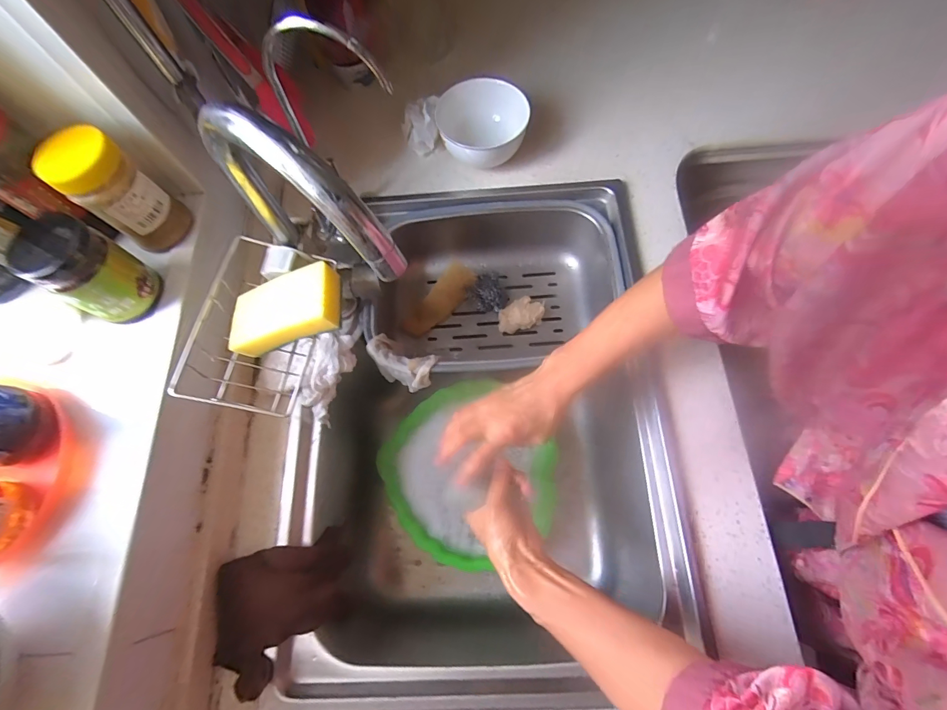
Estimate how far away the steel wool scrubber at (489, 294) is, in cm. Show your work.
Edges: (487, 271), (487, 312)
Actual size ≈ 6.4 cm
Size in the image = 312 - 271 = 41 px
Focal length ≈ 420 px
Depth = focal length × actual size / size in the image = 420 × 6.4 / 41 = 65.6 cm
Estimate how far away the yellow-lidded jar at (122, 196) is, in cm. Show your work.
Edges: (45, 138), (187, 235)
Actual size ≈ 17.2 cm
Size in the image = √((187 - 45)² + (235 - 138)²) = 172 px
Depth = focal length × actual size / size in the image = 420 × 17.2 / 172 = 42.0 cm
